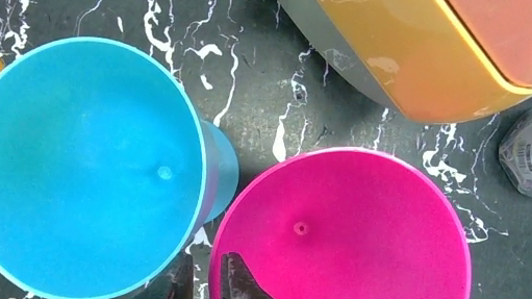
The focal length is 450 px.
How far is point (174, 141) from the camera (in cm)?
23.2
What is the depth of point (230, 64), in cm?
29.8
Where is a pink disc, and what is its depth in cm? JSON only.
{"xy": [363, 234], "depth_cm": 19.0}
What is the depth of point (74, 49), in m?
0.140
